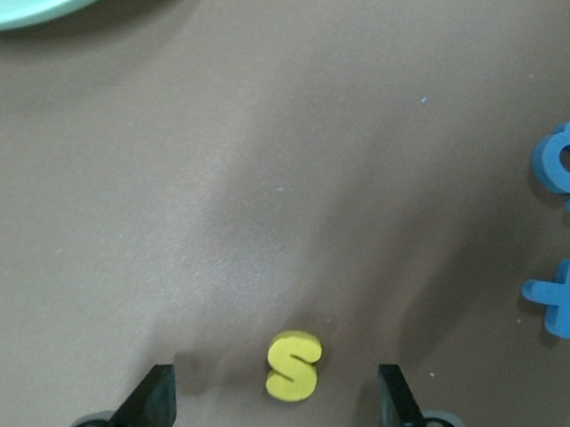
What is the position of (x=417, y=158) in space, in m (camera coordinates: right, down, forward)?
(0.052, -0.021, 0.159)

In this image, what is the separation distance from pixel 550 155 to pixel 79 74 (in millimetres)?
185

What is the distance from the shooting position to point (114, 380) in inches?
6.43

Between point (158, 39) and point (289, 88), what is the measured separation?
0.06 metres

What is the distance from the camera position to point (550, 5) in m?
0.16

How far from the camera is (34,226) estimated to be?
16.7 centimetres

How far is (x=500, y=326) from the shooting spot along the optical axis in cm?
15.5

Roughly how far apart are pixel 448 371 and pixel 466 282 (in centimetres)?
3.6

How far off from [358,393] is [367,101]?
4.50 inches

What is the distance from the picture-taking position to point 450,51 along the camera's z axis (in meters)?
0.16

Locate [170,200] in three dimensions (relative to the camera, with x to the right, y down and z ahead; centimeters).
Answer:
(-4.5, -0.5, 16.4)

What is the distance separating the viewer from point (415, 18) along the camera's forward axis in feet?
0.53

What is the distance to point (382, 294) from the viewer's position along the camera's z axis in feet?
0.52

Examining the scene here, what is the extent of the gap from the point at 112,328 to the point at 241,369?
5.4cm

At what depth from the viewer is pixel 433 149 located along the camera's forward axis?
0.16 meters

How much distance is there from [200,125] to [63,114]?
0.06m

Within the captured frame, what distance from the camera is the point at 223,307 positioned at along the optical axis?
162 millimetres

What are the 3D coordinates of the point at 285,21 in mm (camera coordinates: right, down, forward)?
(0, -75, 163)
